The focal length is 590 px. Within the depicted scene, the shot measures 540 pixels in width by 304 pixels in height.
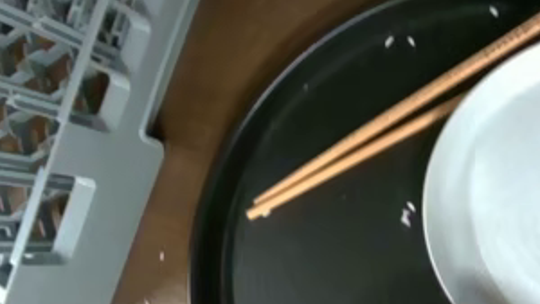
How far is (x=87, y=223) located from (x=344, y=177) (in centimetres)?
17.7

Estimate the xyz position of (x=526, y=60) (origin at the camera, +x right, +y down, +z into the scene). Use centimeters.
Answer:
(13.6, -4.8, 32.2)

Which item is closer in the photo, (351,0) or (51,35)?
(351,0)

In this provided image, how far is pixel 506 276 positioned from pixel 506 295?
0.01 metres

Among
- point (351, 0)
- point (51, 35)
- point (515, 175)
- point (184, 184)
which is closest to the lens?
point (515, 175)

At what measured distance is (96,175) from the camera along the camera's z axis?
15.23 inches

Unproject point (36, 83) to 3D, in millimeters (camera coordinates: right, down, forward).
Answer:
(-200, -58, 495)

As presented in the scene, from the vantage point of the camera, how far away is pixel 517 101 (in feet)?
1.09

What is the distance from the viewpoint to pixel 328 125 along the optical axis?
0.39 metres

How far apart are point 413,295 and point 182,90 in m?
0.22

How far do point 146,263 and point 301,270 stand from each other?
4.96 inches

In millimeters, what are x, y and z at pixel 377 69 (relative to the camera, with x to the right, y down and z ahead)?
(67, -52, 378)

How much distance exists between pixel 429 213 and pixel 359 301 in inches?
2.91

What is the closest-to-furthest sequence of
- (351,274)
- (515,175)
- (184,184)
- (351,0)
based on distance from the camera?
1. (515,175)
2. (351,274)
3. (351,0)
4. (184,184)

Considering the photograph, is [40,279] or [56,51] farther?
[56,51]

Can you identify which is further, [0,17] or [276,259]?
[0,17]

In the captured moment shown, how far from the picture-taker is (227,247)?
1.325ft

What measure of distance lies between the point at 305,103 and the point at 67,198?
173 mm

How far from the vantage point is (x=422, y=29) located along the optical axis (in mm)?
369

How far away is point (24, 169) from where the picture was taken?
0.47 metres

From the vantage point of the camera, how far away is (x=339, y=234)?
1.226ft

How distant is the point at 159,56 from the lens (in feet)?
1.31

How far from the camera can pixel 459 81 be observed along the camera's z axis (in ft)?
1.12
